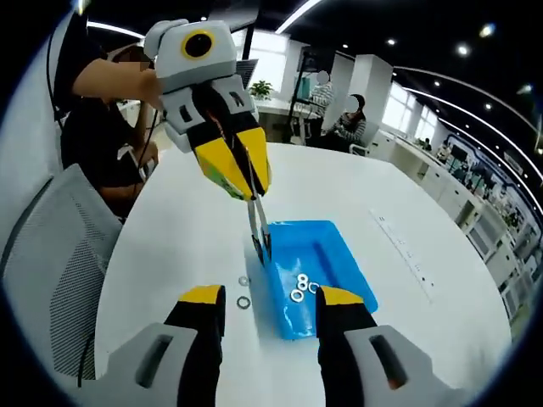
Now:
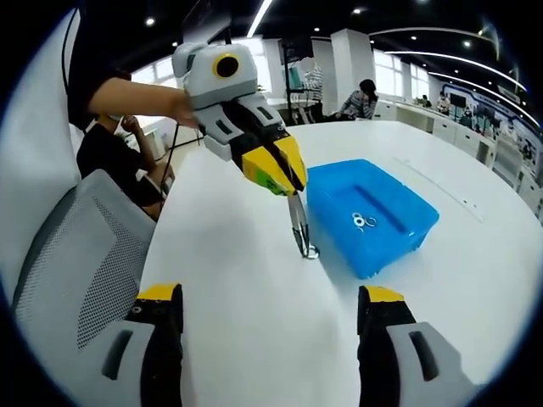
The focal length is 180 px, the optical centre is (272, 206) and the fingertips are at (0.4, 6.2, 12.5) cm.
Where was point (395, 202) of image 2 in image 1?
[343, 276]
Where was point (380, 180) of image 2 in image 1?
[337, 247]
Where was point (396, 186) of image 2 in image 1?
[349, 261]
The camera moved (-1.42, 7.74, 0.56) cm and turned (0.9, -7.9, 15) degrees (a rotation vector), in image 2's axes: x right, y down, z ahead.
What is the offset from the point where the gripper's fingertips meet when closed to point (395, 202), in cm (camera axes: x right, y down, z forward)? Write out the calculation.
Same point in image 1: (343, 276)
Lens distortion: too large to triangulate
Depth by eye ≈ 21.4 cm
Right of the camera ≈ 17.6 cm
Down from the camera ≈ -0.6 cm
From the fingertips = (right, down, depth) - fingertips = (17.6, -0.6, 21.4) - (0.4, 6.2, 12.5) = (17.2, -6.8, 8.9) cm
If I closed now, would that point be between the fingertips? no
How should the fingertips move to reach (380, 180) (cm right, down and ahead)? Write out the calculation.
Same point in image 1: (337, 247)
Lens distortion: too large to triangulate
Depth by eye ≈ 24.0 cm
Right of the camera ≈ 16.7 cm
Down from the camera ≈ -4.1 cm
From the fingertips = (right, down, depth) - fingertips = (16.7, -4.1, 24.0) - (0.4, 6.2, 12.5) = (16.3, -10.3, 11.5) cm
If I closed now, would that point be between the fingertips? no
